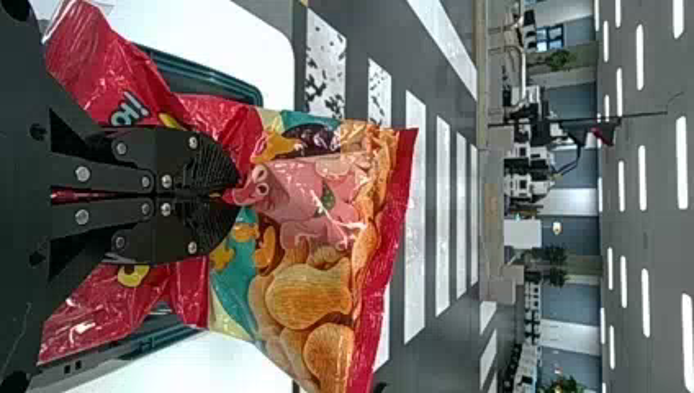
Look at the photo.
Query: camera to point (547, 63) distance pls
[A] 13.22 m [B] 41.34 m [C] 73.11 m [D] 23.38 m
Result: [A]
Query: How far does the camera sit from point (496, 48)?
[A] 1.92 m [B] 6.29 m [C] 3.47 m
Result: [B]
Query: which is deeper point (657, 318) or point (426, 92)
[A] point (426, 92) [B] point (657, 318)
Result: [B]
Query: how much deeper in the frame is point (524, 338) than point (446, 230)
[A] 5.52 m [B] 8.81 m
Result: [B]
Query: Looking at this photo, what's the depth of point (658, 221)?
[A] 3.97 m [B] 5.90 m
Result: [B]
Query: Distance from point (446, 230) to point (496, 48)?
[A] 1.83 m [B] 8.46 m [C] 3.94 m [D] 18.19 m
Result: [C]
